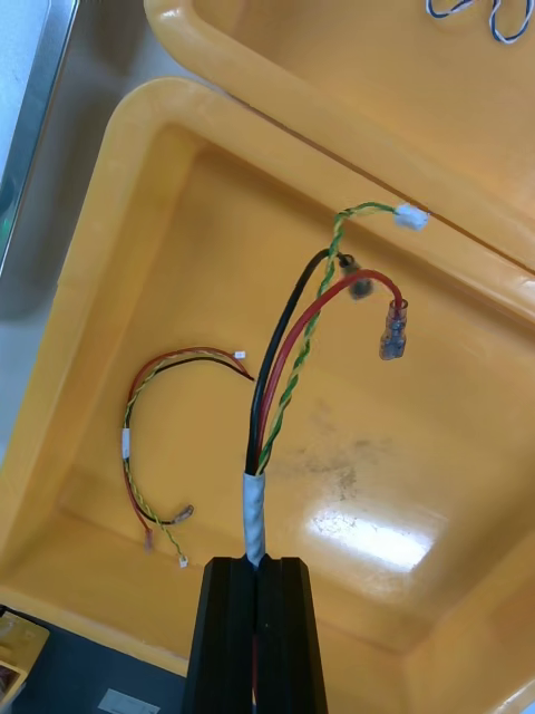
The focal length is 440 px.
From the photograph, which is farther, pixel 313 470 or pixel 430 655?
pixel 430 655

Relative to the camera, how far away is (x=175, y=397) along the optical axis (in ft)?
0.892

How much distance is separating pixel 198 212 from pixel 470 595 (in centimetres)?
32.7

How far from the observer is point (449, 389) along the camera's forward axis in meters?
0.258

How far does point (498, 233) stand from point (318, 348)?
114 mm

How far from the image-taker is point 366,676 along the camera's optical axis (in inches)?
12.78

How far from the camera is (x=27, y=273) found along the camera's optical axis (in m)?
0.252

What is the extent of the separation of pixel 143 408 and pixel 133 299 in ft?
0.233

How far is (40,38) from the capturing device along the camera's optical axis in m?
0.177

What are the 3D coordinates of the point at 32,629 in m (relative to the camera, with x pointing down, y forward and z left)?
(1.018, 1.621, 0.840)

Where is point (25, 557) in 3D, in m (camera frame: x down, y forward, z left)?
(0.127, 0.276, 0.148)

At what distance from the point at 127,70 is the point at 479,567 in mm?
377

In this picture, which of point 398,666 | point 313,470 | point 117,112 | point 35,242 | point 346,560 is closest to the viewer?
point 117,112

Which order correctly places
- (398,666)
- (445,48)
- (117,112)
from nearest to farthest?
(117,112), (445,48), (398,666)

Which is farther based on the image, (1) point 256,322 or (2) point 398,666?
(2) point 398,666

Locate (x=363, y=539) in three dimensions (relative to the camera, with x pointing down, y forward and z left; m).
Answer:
(0.128, 0.307, -0.074)

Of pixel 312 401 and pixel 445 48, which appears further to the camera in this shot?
pixel 312 401

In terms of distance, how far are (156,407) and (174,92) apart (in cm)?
17.9

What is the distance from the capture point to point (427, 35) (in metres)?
0.192

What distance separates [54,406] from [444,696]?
0.325m

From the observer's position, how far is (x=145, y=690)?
5.620 feet

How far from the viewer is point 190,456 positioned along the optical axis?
288mm

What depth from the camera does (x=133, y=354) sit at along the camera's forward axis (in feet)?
0.863
